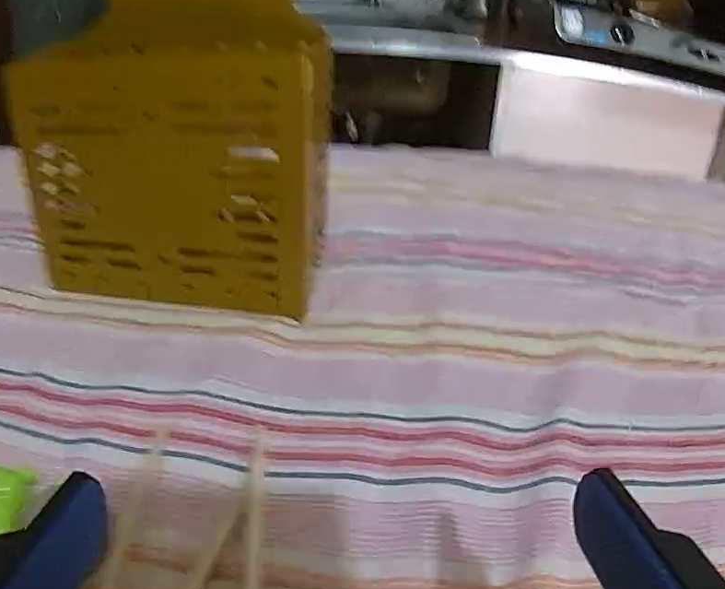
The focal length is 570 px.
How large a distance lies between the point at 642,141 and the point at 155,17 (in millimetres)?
1080

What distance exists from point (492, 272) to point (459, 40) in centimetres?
79.5

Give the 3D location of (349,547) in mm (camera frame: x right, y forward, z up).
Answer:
(-4, 176, -84)

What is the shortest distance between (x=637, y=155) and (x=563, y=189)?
33.50 inches

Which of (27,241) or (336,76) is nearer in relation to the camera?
(27,241)

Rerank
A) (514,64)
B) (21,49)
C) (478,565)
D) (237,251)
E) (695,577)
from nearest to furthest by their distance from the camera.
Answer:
(695,577), (478,565), (237,251), (514,64), (21,49)

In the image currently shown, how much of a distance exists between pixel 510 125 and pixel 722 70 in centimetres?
51.9

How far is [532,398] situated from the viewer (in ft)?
0.767

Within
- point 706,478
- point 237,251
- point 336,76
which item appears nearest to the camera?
point 706,478

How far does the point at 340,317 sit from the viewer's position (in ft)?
0.903

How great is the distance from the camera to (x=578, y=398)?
0.234 metres

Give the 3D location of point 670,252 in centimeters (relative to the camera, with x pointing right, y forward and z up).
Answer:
(20.7, 34.2, 2.9)

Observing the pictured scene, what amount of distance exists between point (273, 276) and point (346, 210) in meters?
0.105

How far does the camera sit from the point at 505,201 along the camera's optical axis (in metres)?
0.374

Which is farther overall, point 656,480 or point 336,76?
point 336,76

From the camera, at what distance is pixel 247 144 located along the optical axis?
0.233 m

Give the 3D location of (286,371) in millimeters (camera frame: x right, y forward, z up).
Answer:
(-33, 242, -33)

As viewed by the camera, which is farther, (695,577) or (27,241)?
(27,241)

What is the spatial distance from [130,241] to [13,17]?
1.642 m

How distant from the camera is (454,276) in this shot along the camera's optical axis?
0.307 m

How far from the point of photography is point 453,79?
3.557 ft

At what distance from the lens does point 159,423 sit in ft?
0.696

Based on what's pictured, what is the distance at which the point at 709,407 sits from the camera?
0.747 feet
